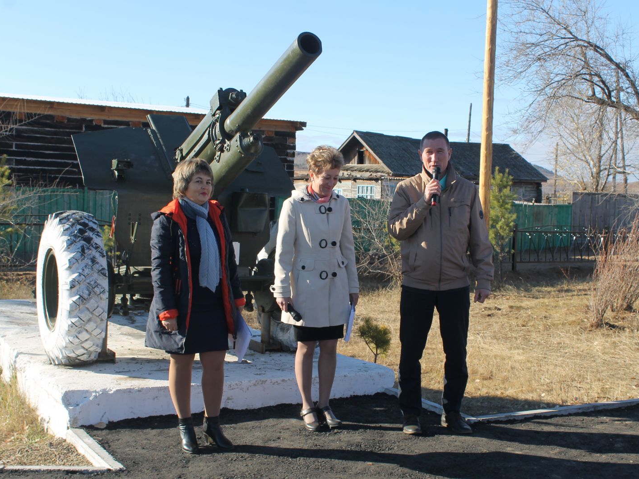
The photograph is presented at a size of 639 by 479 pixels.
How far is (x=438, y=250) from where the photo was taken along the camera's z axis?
391 cm

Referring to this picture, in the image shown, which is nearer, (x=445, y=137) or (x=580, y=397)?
(x=445, y=137)

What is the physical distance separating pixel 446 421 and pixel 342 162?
1.69 metres

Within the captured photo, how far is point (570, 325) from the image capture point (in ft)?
33.6

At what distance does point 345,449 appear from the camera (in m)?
3.64

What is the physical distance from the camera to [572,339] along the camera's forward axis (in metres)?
9.13

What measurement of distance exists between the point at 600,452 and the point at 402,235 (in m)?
1.63

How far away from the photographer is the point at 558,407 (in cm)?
466

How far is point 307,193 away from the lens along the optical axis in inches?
156

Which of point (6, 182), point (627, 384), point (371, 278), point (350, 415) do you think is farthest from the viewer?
point (371, 278)

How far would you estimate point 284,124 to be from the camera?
17668 mm

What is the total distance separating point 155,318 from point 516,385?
3.96 m

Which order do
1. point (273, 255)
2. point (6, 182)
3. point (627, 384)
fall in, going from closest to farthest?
1. point (273, 255)
2. point (627, 384)
3. point (6, 182)

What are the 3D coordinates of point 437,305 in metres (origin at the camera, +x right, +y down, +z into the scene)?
(0.71, 0.40, 4.04)

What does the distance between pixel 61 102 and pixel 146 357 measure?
12.0 metres

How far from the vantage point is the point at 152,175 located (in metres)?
5.43

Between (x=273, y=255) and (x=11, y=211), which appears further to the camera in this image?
(x=11, y=211)

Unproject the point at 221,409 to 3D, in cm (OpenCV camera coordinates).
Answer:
(-64, 110, 436)

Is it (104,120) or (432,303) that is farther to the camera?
(104,120)

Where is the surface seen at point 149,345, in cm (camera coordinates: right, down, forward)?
(-88, 55, 351)

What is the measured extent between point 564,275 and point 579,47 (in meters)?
5.54

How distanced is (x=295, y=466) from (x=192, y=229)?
1.33 meters

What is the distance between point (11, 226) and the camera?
44.4ft
